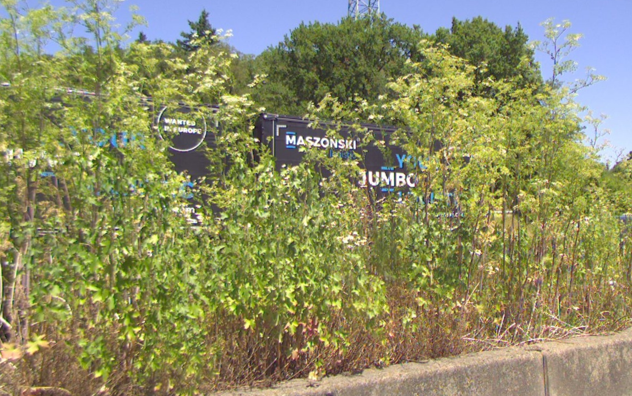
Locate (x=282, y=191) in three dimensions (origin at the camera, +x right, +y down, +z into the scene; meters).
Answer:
(-0.15, -0.03, 2.45)

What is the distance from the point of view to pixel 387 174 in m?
3.23

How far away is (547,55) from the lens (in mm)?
3217

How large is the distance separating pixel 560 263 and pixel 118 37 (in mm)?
3153

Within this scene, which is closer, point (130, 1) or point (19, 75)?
point (130, 1)

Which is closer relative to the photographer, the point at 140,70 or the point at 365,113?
the point at 140,70

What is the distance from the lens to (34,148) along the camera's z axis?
2488 millimetres

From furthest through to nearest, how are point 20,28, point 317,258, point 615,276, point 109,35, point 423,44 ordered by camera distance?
1. point 615,276
2. point 317,258
3. point 423,44
4. point 20,28
5. point 109,35

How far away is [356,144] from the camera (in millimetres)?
3376

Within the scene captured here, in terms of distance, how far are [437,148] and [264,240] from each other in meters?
1.06

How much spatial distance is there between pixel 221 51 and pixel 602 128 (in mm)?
2291

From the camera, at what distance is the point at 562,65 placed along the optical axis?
3050 millimetres

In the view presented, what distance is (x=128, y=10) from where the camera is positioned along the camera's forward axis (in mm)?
2143

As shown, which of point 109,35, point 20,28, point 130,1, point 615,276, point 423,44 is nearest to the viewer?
point 130,1

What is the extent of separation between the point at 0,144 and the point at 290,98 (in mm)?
49019

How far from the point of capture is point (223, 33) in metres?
2.64

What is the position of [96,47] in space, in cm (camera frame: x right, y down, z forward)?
(-87, -57, 222)

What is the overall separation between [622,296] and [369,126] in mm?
2601

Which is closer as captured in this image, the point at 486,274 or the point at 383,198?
the point at 383,198

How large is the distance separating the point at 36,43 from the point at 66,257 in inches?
41.9

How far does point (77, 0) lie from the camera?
2.06 metres

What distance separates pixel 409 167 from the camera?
2.97 m

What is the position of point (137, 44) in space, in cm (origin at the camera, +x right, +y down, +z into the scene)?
(-77, -64, 242)
